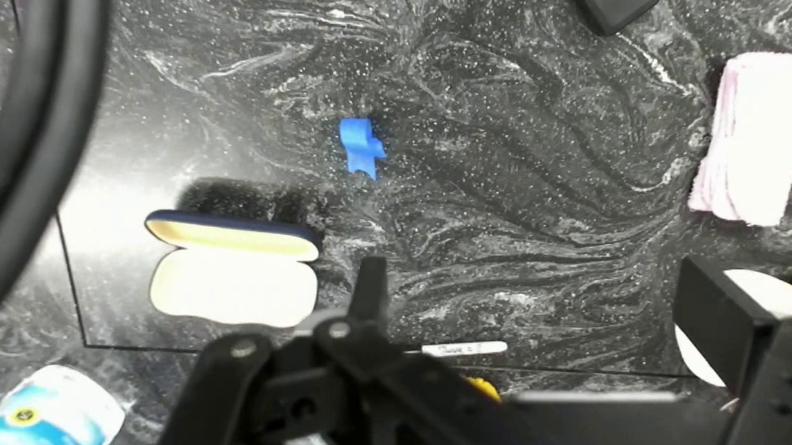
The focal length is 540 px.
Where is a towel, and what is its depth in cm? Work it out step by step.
Location: (758, 136)
Endpoints: (733, 220), (777, 53)
Span in pixels = √((777 - 733)² + (220 - 53)²) = 173 px
Actual span ≈ 14.3 cm
Distance = focal length × actual span / span in pixels = 540 × 14.3 / 173 = 44.6 cm
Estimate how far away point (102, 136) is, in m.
0.487
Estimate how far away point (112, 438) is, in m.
0.587
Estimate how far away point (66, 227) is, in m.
0.518
